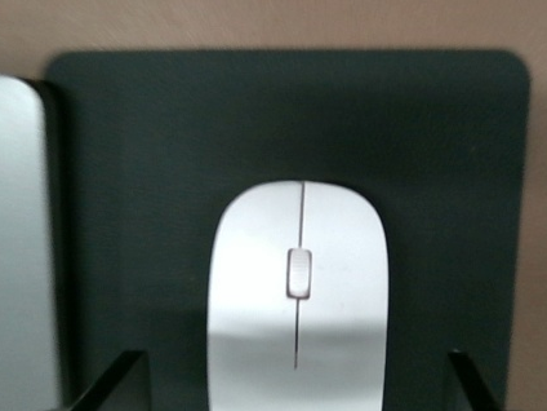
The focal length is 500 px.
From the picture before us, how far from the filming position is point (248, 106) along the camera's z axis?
170 mm

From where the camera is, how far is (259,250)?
168 mm

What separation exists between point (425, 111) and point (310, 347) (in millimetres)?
88

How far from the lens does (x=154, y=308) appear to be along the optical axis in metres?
0.190

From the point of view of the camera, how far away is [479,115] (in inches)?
6.37

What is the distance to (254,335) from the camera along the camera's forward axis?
6.64 inches

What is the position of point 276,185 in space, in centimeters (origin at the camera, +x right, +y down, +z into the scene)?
(0.1, -0.7, 16.7)

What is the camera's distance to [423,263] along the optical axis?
175mm

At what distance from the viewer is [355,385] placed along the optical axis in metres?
0.171

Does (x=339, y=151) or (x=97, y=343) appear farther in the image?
(x=97, y=343)

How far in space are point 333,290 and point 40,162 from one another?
0.343ft

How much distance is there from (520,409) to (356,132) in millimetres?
123

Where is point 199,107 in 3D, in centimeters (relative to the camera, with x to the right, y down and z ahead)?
(-2.5, -3.3, 17.2)

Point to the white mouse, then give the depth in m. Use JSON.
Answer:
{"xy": [298, 316], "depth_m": 0.167}

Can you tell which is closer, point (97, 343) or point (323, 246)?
point (323, 246)

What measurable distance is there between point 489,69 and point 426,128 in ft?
0.094

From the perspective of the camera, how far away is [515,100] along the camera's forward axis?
0.159 m

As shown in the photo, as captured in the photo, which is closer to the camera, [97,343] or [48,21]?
[48,21]
